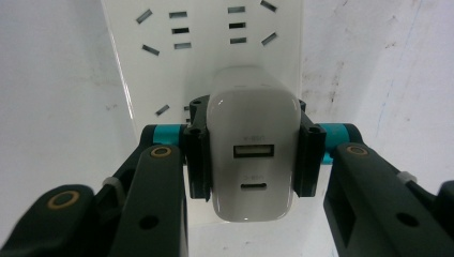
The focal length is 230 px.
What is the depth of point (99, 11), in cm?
12.2
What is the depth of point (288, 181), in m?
0.073
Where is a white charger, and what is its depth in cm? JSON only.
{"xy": [253, 109], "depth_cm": 6.8}
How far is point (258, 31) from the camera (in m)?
0.105
